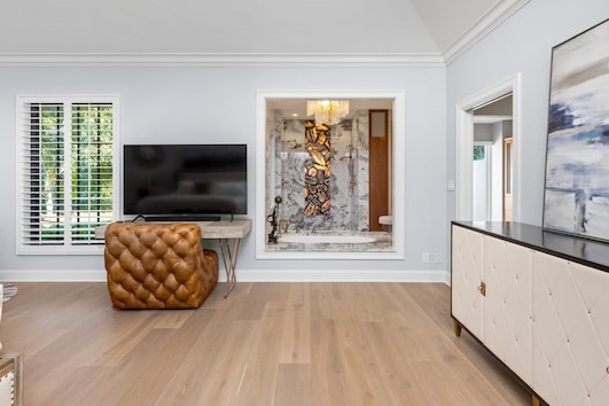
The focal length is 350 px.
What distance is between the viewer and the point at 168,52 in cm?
389

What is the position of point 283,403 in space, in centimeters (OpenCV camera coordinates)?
(-11, 103, 185)

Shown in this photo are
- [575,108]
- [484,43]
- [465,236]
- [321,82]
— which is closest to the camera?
[575,108]

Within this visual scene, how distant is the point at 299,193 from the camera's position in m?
7.67

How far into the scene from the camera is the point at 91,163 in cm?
404

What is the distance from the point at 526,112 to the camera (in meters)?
2.46

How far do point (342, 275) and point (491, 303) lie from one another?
2121 mm

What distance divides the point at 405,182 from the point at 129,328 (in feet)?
10.1

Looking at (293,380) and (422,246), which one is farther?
(422,246)

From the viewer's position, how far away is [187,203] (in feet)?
12.6

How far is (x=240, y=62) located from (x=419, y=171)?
242 cm

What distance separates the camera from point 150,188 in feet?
12.6

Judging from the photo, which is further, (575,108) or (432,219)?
(432,219)

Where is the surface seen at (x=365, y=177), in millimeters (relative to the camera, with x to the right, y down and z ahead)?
(1289, -556, 7379)

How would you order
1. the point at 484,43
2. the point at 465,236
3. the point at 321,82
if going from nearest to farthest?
the point at 465,236, the point at 484,43, the point at 321,82

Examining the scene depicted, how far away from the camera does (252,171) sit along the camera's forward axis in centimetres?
404

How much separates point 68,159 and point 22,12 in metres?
1.56

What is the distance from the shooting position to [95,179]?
4047 mm

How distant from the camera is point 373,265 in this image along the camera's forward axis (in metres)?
4.08

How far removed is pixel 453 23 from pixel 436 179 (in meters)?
1.64

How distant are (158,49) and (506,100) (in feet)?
13.9

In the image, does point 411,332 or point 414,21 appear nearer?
point 411,332

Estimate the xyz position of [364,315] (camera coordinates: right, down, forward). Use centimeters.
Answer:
(51, 96, 304)
